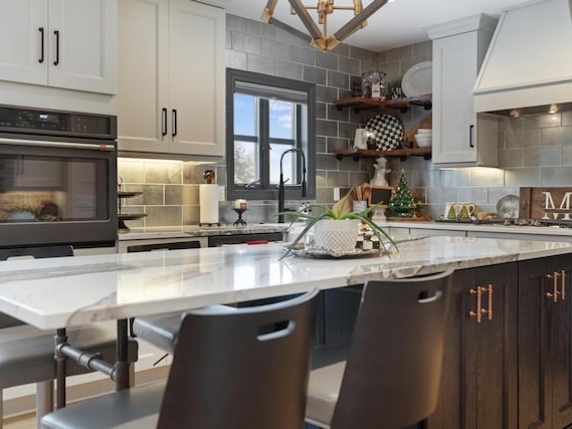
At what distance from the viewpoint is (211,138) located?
13.1 feet

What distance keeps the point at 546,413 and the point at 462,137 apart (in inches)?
103

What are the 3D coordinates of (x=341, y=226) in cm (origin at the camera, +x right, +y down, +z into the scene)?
(19, 4, 199)

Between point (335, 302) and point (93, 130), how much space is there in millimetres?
1803

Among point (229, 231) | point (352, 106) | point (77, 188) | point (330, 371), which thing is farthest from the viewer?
point (352, 106)

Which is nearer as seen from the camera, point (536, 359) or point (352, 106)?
point (536, 359)

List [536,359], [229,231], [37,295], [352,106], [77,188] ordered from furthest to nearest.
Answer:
[352,106] > [229,231] > [77,188] > [536,359] > [37,295]

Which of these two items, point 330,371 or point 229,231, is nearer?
point 330,371

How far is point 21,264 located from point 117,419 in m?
0.78

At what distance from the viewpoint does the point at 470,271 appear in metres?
2.01

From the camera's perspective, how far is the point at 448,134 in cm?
468

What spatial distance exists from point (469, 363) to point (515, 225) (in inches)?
91.8

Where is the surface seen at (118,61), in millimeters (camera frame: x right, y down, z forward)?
(-998, -909, 3484)

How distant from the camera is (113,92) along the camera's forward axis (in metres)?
3.28

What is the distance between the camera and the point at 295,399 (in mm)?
1197

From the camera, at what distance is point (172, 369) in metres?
1.02

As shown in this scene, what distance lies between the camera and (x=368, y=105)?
5.22 metres

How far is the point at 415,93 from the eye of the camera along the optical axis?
5.22m

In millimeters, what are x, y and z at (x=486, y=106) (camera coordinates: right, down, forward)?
(1481, -796, 4304)

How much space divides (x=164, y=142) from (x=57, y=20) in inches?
37.7

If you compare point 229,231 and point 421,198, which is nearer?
point 229,231

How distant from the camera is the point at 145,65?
3655 millimetres

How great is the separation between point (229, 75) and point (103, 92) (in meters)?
1.43
